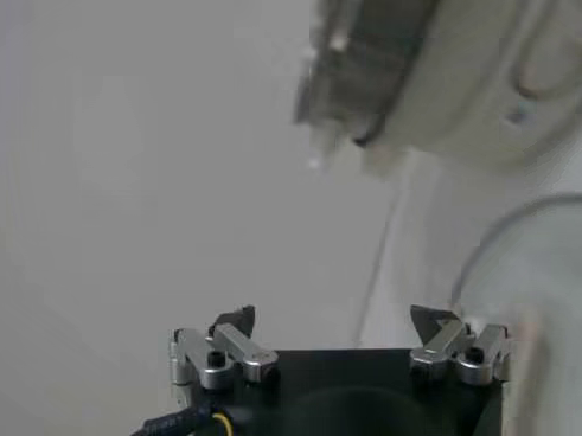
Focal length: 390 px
Which one is more in the foreground, the point at (x=415, y=64) or the point at (x=212, y=205)?
The point at (x=415, y=64)
how far between the point at (x=460, y=270) and the point at (x=251, y=21)
19.7 inches
Range to the point at (x=185, y=242)?
27.4 inches
need distance the point at (x=579, y=116) to the point at (x=415, y=64)
5.9 inches
between the point at (x=579, y=116) and the point at (x=305, y=340) which is further from camera
The point at (x=305, y=340)
